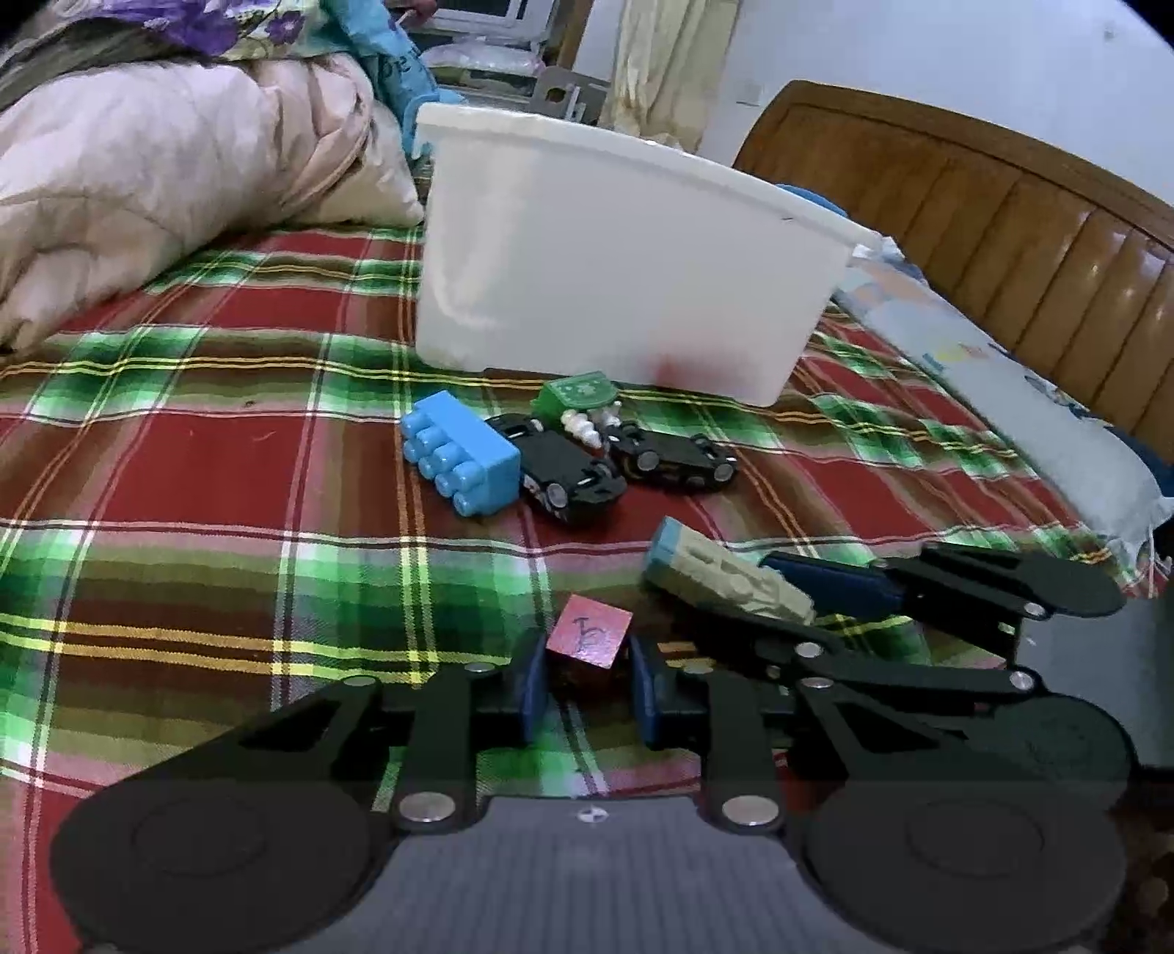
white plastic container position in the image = column 617, row 272
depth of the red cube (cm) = 14.6
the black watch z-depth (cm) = no black watch in view
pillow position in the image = column 1028, row 412
